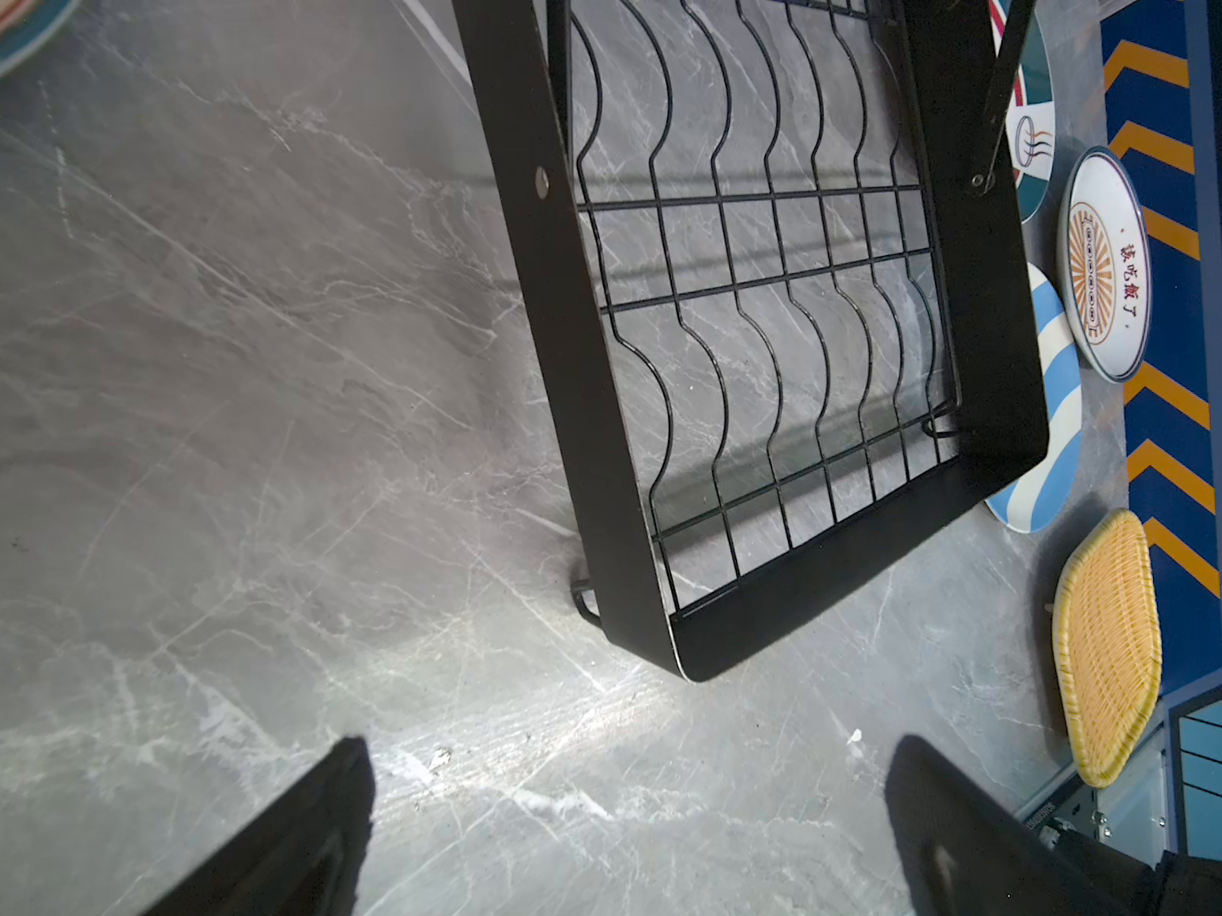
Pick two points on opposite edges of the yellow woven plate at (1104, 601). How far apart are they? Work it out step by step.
True size ≈ 20.6 cm
Edge pixels: (1092, 533), (1123, 766)
Apparent size = √((1123 - 1092)² + (766 - 533)²) = 235 px
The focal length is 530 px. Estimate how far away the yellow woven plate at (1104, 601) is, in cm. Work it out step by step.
Distance = focal length × true size / apparent size = 530 × 20.6 / 235 = 46.5 cm
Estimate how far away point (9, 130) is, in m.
0.145
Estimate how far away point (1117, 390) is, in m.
0.548
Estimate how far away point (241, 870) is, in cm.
6.3
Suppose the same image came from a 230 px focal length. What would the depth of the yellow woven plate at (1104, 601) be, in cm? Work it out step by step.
Distance = focal length × true size / apparent size = 230 × 20.6 / 235 = 20.2 cm
